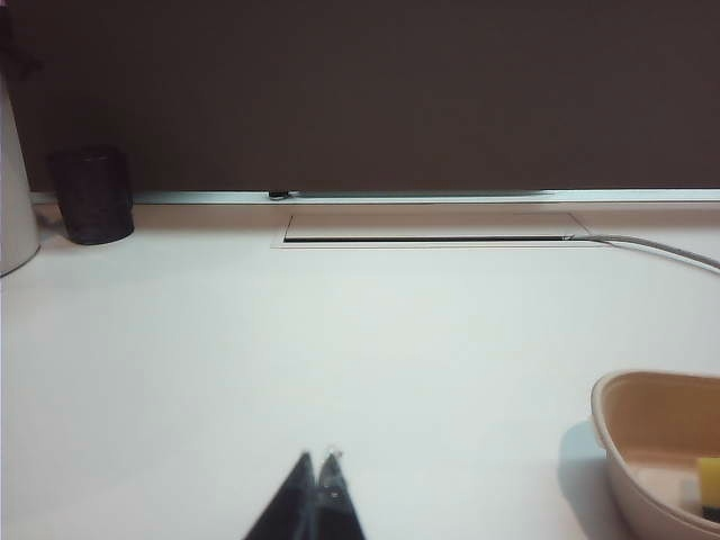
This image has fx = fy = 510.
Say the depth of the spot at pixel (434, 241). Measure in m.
Approximately 0.608 m
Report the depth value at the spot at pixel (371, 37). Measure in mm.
Approximately 616 mm
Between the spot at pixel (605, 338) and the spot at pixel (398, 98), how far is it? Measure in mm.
Approximately 388 mm
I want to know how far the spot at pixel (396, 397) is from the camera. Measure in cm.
Approximately 36.0 cm
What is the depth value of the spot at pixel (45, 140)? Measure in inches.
Approximately 26.5 in
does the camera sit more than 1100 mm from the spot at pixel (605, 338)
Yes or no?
No
